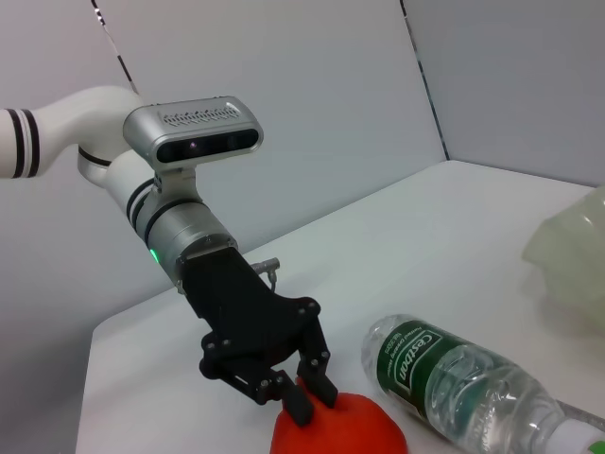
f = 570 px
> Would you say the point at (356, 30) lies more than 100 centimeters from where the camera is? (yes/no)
No.
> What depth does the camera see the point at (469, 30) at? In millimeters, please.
Around 715 millimeters.
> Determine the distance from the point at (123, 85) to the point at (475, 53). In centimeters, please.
Around 45.3 centimeters.
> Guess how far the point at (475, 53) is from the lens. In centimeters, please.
Around 72.1 centimeters.
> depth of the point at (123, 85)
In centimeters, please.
Around 75.1 centimeters.
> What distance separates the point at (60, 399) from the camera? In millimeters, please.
Around 835 millimeters.
